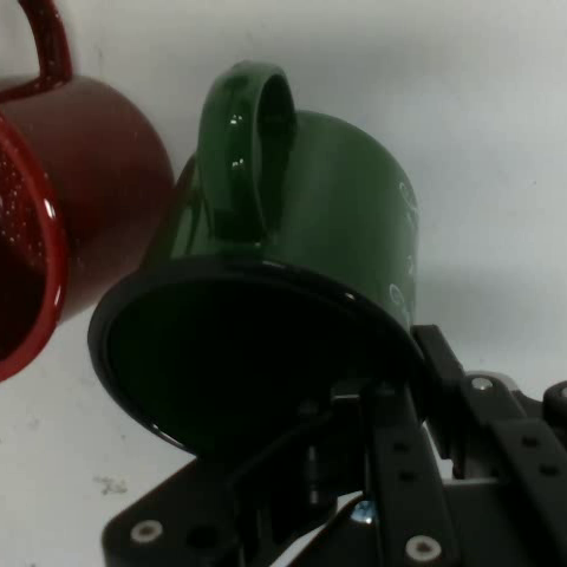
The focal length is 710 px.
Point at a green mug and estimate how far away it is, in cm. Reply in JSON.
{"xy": [273, 300], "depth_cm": 23.0}
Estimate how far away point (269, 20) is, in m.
0.24
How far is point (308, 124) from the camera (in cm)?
20.0
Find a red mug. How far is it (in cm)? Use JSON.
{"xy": [45, 188], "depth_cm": 19.1}
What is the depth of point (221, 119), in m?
0.15
